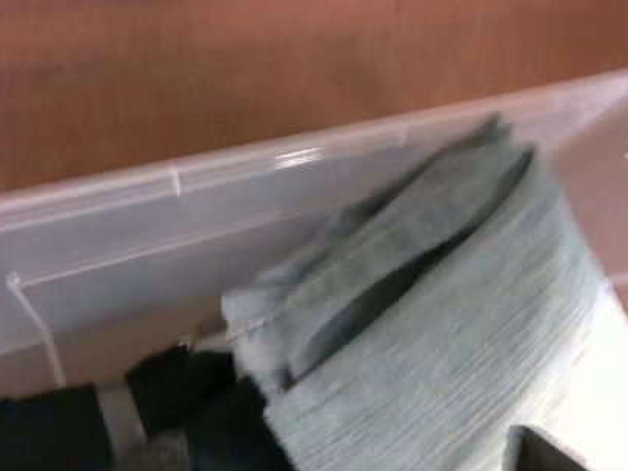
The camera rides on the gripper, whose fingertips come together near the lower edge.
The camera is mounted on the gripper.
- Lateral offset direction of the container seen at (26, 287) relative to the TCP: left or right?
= left
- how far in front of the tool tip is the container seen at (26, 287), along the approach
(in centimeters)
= 8.8
